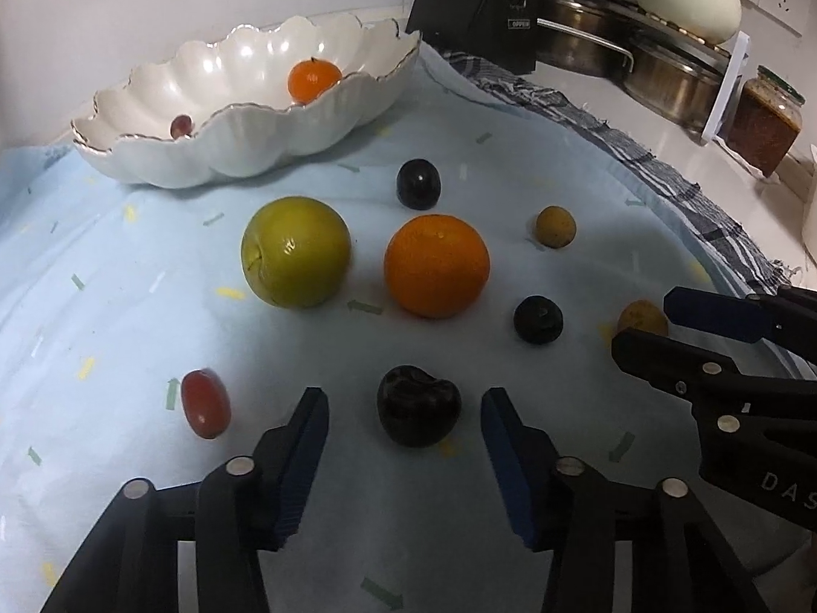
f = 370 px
bigger irl: the small orange mandarin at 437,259 or the small reddish grape-like fruit at 205,401? Answer: the small orange mandarin
Up or down: where is the small reddish grape-like fruit at 205,401 in the image relative to the small orange mandarin? Answer: down
If the small orange mandarin were picked up and set down at the small reddish grape-like fruit at 205,401, which way would it have moved across the image: left or right? Answer: left
Against the small reddish grape-like fruit at 205,401, is the black knife block at 477,0 positioned right or left in this shot? Answer: right
Camera-relative depth: does the small reddish grape-like fruit at 205,401 move closer or farther to get to the white scalloped bowl at 228,84? Answer: farther
